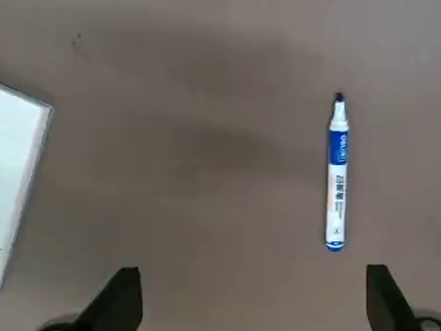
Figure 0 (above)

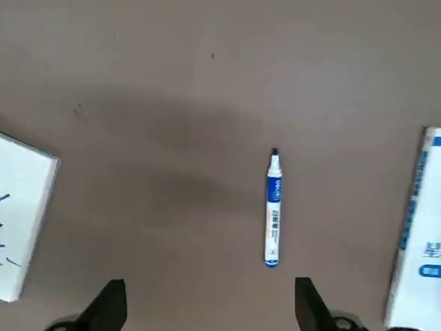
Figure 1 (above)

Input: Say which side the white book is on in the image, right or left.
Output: left
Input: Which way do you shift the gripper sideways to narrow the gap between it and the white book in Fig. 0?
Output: left
